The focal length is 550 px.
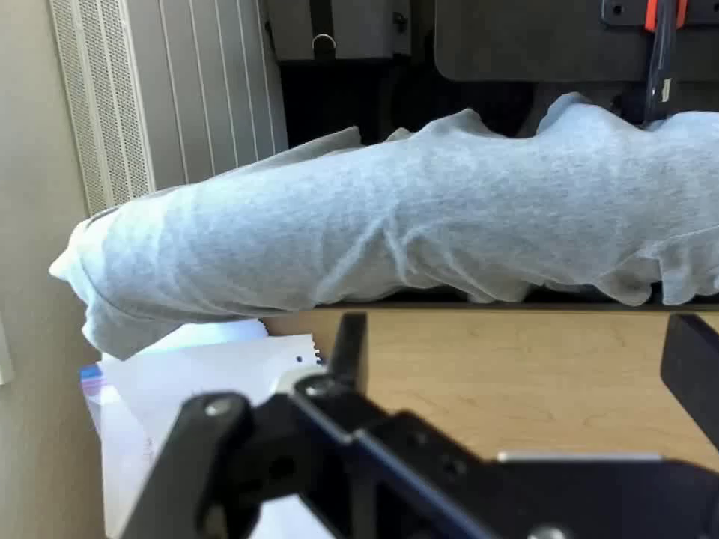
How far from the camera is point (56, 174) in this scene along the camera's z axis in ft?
2.052

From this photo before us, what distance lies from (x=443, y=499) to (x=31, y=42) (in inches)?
26.59

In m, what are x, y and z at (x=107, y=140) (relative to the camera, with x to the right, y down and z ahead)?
(-0.272, -0.141, 0.627)

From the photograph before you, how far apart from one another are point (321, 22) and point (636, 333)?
62.8 cm

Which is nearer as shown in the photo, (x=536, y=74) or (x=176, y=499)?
(x=176, y=499)

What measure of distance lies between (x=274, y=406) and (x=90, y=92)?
0.608 metres

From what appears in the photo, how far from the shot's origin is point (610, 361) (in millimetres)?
487

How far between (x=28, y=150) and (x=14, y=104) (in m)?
0.045

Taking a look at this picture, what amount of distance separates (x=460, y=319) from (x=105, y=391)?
0.346 metres

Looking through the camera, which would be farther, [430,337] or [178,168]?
[178,168]

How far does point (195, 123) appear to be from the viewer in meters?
0.693

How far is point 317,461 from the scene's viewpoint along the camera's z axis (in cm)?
11.7

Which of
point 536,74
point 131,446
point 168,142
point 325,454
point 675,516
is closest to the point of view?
point 675,516

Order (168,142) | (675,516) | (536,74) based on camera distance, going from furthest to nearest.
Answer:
(168,142), (536,74), (675,516)

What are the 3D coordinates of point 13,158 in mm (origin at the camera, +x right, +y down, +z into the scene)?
(-339, -110, 578)

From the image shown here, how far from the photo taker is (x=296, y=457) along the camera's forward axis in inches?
4.57

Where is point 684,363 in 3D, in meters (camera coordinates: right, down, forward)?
(0.087, 0.025, 0.140)

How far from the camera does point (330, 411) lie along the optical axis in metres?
0.108

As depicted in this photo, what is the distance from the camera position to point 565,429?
1.688 feet

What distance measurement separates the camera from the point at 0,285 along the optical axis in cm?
56.9

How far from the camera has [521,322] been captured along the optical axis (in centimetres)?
50.3

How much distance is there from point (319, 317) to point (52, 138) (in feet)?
1.130

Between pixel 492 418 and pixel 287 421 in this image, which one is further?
pixel 492 418
